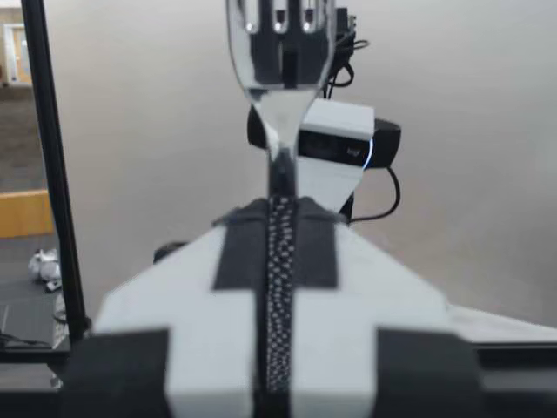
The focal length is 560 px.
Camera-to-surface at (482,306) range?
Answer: 82.8 centimetres.
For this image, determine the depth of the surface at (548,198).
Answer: 75.6 centimetres.
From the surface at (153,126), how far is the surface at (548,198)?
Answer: 54.3 centimetres.
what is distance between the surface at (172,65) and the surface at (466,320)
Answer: 54.7 centimetres.
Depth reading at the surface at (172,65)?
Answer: 70.6 centimetres.
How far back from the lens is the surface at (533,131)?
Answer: 73.3 centimetres.
